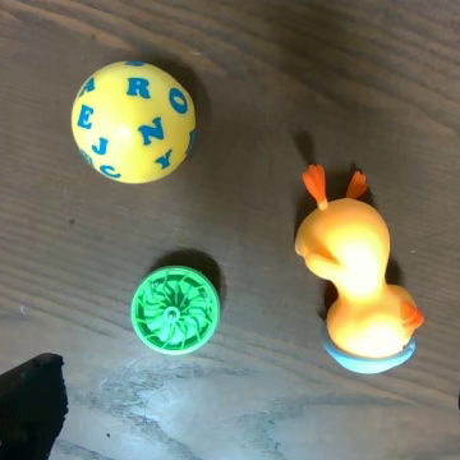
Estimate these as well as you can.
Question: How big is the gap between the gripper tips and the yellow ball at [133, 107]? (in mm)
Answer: 154 millimeters

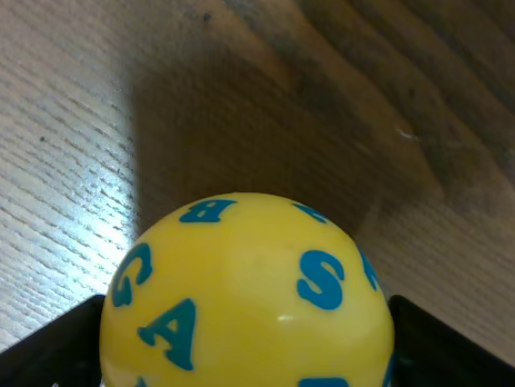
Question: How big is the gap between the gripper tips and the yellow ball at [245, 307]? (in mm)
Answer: 36 millimeters

